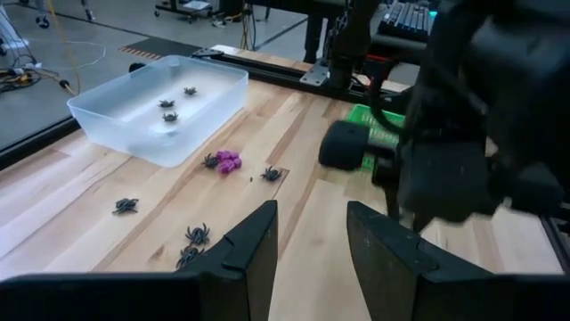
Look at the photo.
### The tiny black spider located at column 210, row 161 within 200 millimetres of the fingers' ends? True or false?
false

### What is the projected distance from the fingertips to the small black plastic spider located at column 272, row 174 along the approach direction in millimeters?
about 302 millimetres

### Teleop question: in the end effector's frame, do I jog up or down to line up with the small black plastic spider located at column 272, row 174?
down

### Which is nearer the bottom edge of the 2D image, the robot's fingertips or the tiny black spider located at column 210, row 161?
the robot's fingertips

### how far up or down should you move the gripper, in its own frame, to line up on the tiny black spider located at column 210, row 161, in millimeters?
92 millimetres down

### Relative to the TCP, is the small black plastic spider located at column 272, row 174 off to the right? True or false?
false

